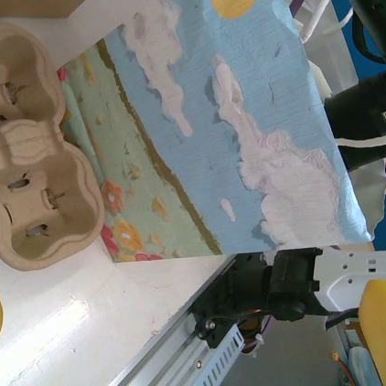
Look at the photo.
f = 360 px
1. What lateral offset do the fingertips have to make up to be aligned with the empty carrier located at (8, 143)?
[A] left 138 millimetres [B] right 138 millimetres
A
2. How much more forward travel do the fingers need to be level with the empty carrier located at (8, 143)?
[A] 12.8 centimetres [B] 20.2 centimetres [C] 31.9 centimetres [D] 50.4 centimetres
B
